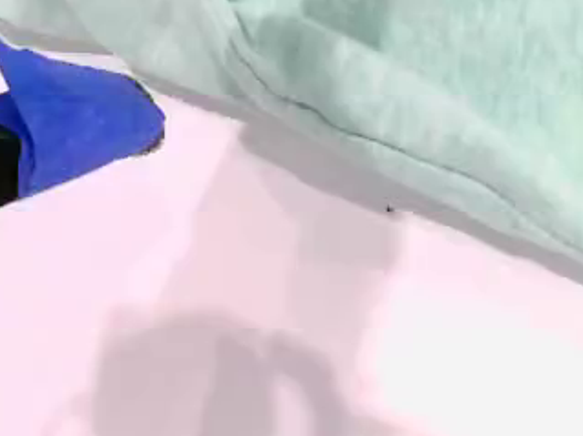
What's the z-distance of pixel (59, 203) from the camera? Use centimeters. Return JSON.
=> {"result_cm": 17.1}
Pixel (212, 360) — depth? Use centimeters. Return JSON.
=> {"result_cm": 15.2}
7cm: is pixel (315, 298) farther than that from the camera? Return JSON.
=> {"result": true}
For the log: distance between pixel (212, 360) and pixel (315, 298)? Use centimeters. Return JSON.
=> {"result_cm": 2.6}
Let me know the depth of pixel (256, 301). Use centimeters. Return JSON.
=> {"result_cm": 15.0}
